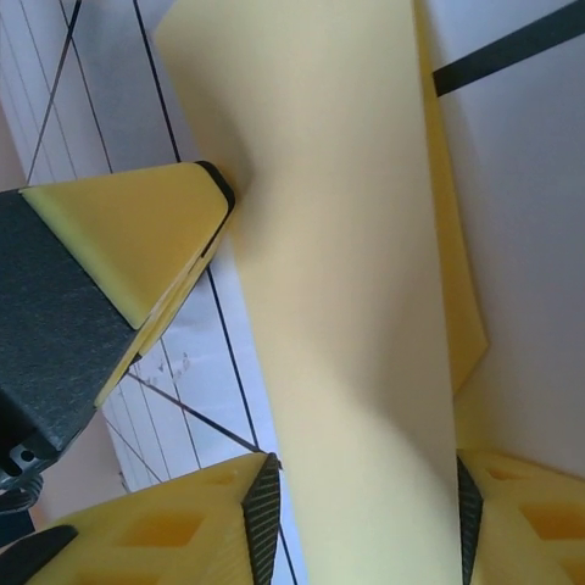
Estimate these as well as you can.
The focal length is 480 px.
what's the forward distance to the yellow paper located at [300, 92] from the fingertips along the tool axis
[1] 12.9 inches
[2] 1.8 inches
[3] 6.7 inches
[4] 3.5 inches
[2] 1.8 inches

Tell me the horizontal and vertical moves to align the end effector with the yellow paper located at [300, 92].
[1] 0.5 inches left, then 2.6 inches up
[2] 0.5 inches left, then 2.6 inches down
[1] 0.5 inches left, then 2.6 inches up

